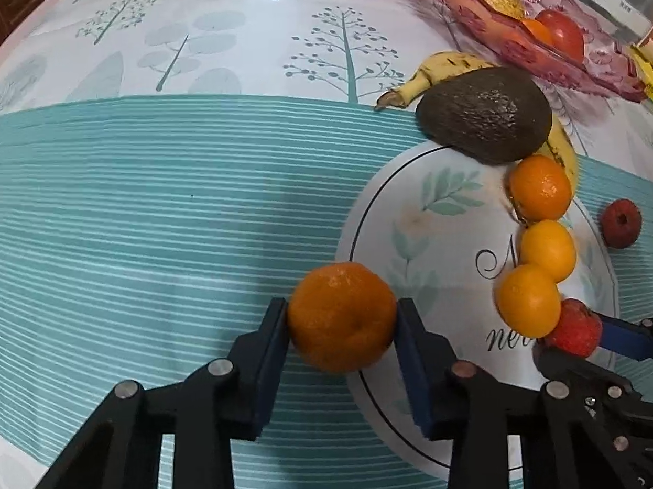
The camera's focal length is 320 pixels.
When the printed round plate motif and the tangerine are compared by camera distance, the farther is the printed round plate motif.
